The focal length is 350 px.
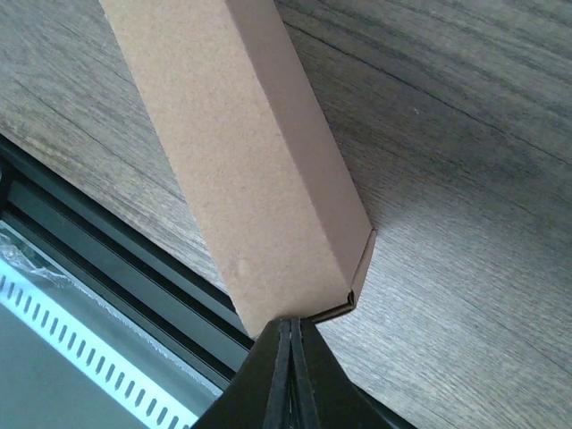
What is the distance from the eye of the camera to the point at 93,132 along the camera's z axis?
270 millimetres

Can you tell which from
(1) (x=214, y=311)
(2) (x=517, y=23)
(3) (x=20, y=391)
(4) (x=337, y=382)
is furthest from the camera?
(3) (x=20, y=391)

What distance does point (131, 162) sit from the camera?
0.261m

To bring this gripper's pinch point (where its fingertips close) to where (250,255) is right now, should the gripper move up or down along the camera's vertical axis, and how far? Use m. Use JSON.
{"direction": "up", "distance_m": 0.023}

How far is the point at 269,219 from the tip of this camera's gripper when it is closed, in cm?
3.4

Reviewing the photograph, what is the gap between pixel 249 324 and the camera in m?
0.096

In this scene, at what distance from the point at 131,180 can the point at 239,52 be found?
19.7 centimetres

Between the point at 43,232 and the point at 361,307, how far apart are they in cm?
26.8

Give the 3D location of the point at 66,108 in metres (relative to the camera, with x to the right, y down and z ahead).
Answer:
(-0.174, -0.084, 0.275)

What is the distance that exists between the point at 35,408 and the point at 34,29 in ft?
1.064

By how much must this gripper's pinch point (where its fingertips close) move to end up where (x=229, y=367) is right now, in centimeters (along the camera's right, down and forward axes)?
(-4.1, 7.7, 15.6)

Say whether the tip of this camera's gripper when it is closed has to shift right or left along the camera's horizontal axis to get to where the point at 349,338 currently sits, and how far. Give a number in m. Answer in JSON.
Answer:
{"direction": "right", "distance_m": 0.040}

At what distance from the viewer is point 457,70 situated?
193 mm

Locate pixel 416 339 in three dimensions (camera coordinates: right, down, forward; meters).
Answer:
(0.081, 0.076, 0.212)

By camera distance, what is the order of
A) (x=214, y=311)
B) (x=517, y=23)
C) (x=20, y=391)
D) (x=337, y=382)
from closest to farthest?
(x=337, y=382)
(x=517, y=23)
(x=214, y=311)
(x=20, y=391)

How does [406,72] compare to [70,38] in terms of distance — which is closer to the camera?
[406,72]

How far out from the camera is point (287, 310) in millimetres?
95

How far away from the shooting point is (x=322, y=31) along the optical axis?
0.213 metres

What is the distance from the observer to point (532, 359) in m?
0.194

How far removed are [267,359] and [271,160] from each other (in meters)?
0.051

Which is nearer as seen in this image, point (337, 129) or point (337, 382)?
point (337, 382)

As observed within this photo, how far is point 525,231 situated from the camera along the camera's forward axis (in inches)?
7.48

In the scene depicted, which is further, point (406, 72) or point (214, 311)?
point (214, 311)

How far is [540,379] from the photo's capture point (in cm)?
19.4

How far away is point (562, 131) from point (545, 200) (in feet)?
0.120

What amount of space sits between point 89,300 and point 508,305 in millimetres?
299

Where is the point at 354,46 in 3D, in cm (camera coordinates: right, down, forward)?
(4.2, -10.1, 20.8)
